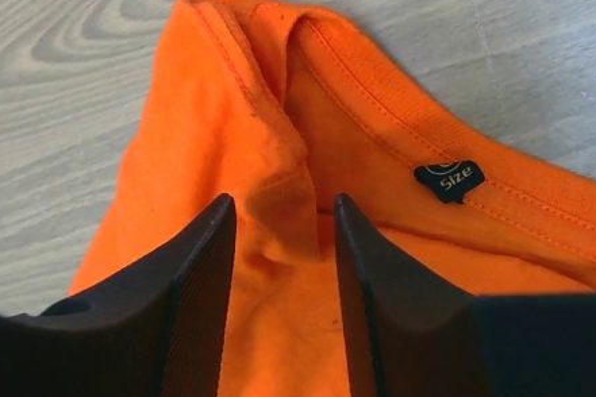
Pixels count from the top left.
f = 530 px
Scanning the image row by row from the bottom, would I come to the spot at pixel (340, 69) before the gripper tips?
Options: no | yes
no
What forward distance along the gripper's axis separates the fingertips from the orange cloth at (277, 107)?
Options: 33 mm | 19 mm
33 mm
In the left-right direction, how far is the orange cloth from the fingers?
left 2 mm
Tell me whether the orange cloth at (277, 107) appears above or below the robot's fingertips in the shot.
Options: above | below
above
